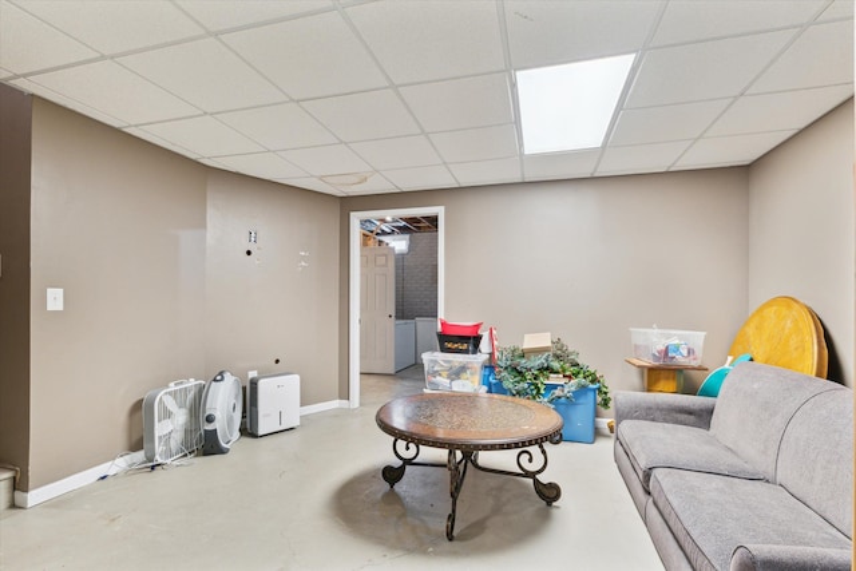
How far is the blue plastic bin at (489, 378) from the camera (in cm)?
377.9
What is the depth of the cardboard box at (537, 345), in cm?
380.1
